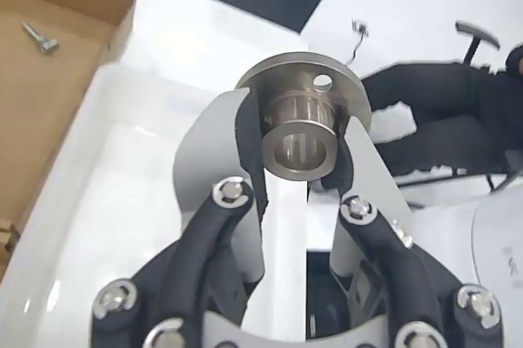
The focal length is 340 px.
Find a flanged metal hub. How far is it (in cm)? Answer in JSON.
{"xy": [286, 115], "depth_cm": 12.1}
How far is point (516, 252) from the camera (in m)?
0.32
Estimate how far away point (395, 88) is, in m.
1.25
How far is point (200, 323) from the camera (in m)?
0.06
